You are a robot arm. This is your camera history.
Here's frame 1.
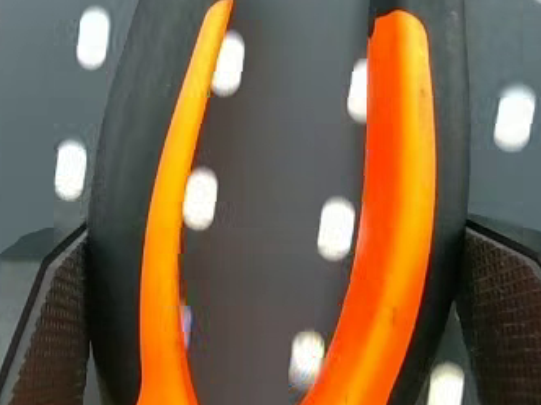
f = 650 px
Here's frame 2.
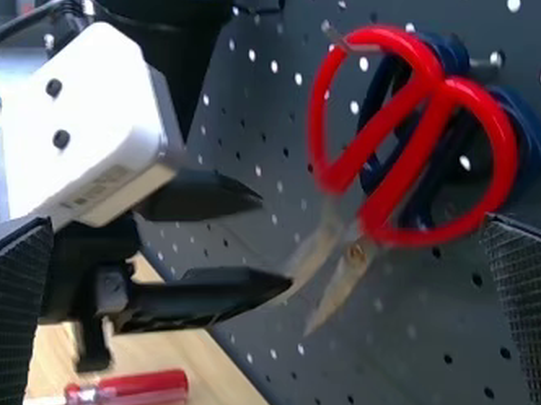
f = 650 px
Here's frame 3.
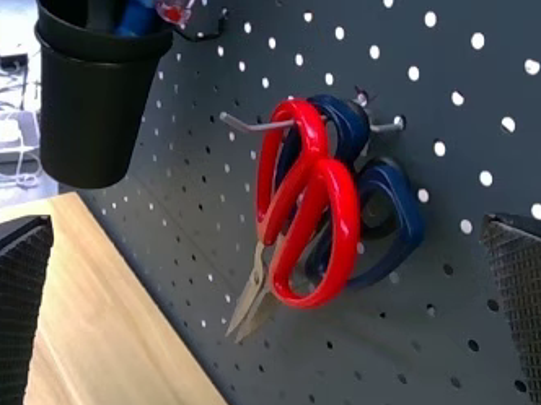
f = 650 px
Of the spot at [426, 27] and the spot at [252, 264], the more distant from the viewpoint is the spot at [252, 264].
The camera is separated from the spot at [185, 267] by 19.7 inches.
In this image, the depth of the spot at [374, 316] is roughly 12.8 inches.
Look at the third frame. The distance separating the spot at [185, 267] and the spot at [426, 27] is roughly 11.8 inches.
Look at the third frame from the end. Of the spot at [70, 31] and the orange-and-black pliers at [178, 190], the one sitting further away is the spot at [70, 31].
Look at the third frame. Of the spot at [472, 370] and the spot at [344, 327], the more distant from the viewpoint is the spot at [344, 327].
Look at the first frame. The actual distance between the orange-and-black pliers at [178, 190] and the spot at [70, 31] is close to 1.7 inches.
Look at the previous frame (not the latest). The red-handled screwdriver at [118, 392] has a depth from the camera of 16.7 inches.
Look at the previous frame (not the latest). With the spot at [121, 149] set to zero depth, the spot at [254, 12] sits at 8.0 inches.
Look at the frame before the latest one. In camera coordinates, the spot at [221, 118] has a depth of 17.6 inches.
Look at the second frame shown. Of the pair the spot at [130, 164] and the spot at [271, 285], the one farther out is the spot at [271, 285].
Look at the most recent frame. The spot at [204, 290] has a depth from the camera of 18.9 inches.
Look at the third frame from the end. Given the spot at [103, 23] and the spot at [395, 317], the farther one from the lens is the spot at [103, 23].
